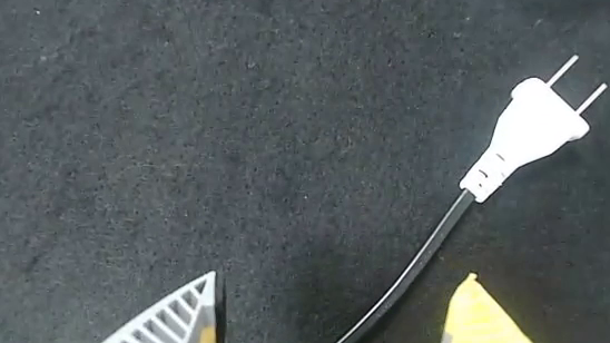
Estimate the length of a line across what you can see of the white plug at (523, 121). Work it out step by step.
Real size ≈ 1.9 cm
Opposite edges: (511, 102), (546, 155)
Apparent size = √((546 - 511)² + (155 - 102)²) = 64 px
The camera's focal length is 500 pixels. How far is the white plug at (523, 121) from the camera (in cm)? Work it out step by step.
Depth = focal length × real size / apparent size = 500 × 1.9 / 64 = 14.8 cm
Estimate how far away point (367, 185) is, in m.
0.167
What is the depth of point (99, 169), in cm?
17.2
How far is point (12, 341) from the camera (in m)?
0.167
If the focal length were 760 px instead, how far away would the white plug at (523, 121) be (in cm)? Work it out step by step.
Depth = focal length × real size / apparent size = 760 × 1.9 / 64 = 22.6 cm
